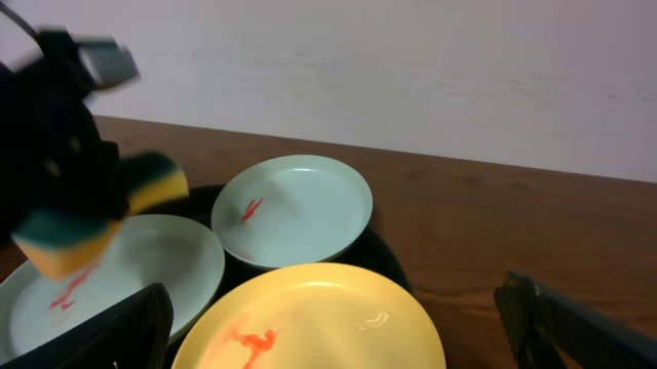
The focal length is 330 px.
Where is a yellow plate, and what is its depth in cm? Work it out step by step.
Pixel: (315, 316)
Edges: (202, 316), (427, 316)
Apparent span = 427 - 202 = 225 px
True span ≈ 17.4 cm
Distance = focal length × true span / apparent span = 330 × 17.4 / 225 = 25.5 cm
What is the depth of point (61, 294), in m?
0.29
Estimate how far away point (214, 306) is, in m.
0.27
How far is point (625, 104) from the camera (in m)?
0.48
